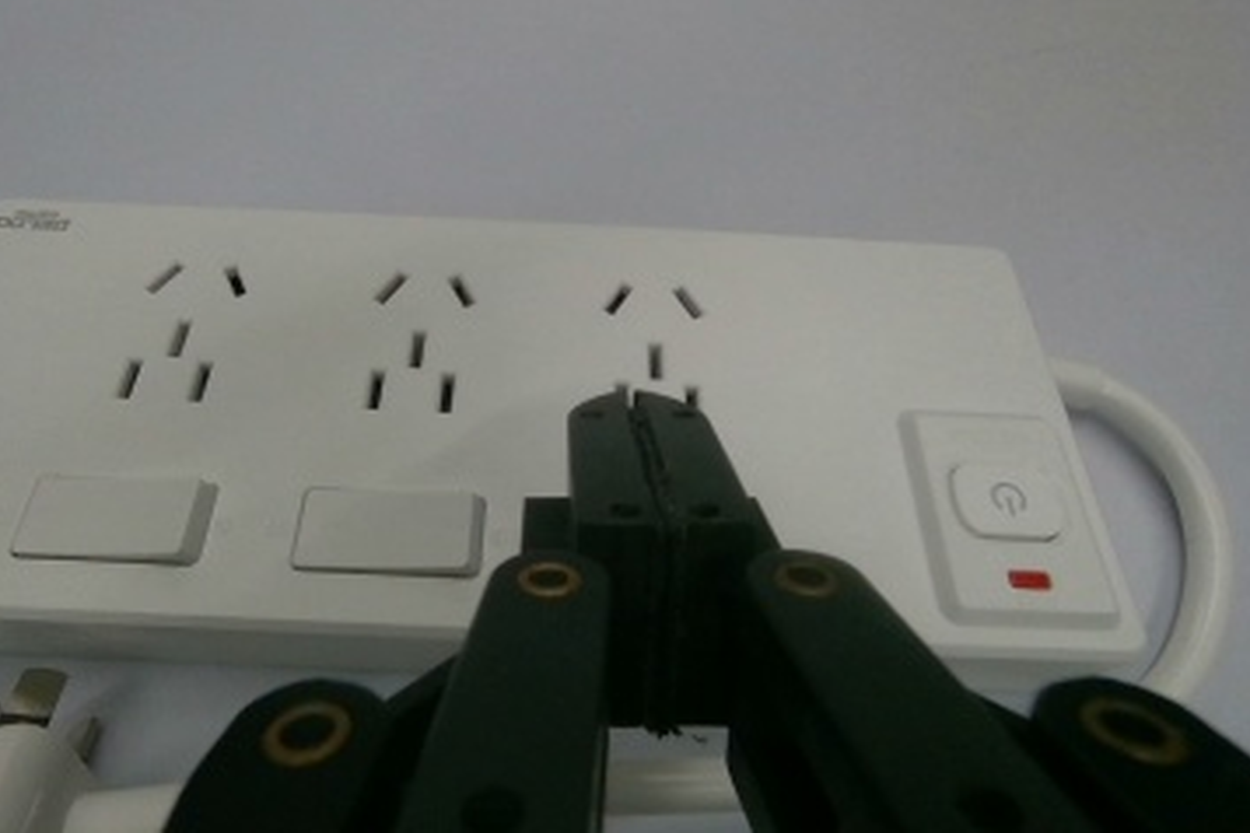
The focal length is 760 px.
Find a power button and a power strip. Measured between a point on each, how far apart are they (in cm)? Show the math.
Power button: pixel (1006, 495), depth ~ 12.9 cm
Power strip: pixel (208, 449), depth ~ 13.0 cm
Difference across the image ~ 13.7 cm
Depth difference = 13.0 - 12.9 = 0.1 cm
Total distance = sqrt(difference across the image**2 + depth difference**2) = sqrt(13.7**2 + 0.1**2) = 13.7 cm
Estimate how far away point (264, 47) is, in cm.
22.6
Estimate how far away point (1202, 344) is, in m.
0.182
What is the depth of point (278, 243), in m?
0.154
